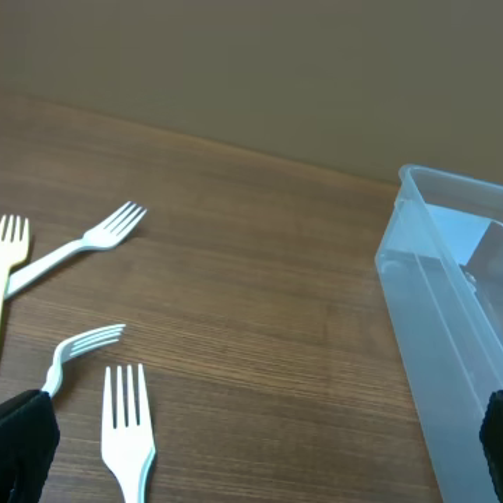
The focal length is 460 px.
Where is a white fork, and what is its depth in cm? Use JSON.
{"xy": [127, 440], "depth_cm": 24.2}
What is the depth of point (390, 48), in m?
0.528
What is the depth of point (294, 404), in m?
0.291
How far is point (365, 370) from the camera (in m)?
0.330
